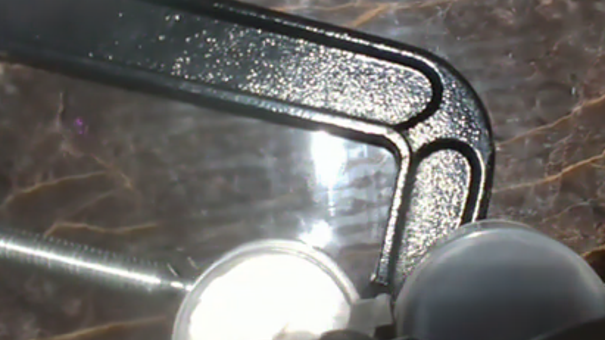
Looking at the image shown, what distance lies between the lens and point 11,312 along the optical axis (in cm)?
30.7

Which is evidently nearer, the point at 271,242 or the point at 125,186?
the point at 271,242

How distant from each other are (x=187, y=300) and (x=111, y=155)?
104mm

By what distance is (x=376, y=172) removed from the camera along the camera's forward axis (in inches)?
11.64

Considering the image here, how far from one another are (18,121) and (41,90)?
0.056 ft

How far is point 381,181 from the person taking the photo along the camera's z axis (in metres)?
0.295

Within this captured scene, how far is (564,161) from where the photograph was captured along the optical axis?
0.948 feet

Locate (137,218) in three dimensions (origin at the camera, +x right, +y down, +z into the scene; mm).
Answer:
(-72, 21, 304)

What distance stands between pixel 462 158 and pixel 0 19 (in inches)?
8.12

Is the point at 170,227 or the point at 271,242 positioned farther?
the point at 170,227

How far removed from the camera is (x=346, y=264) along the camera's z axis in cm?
29.5

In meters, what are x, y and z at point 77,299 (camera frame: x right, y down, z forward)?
(-0.097, 0.056, 0.305)

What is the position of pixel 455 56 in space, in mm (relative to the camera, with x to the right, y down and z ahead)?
(69, -51, 296)

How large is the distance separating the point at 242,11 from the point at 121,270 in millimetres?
120

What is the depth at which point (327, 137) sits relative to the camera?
0.298 m

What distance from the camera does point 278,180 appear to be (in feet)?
0.983

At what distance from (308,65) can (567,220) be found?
13.4 centimetres

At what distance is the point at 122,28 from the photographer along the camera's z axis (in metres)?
0.298

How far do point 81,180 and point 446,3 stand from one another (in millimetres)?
181

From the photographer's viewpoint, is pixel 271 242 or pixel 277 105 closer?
pixel 271 242

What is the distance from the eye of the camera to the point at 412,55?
0.931ft
